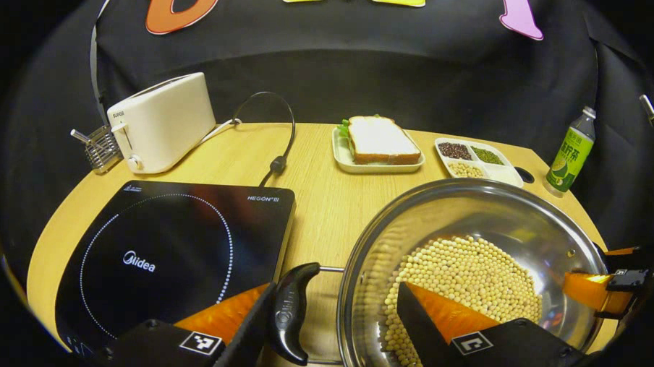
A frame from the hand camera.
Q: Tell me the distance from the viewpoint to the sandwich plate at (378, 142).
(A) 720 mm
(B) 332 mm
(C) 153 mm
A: (B)
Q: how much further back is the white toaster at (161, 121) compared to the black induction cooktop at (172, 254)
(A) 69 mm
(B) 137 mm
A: (B)
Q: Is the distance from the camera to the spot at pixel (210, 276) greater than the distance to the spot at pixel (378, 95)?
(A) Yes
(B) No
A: (B)
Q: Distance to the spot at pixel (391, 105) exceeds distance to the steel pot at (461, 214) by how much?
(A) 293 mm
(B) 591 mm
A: (A)
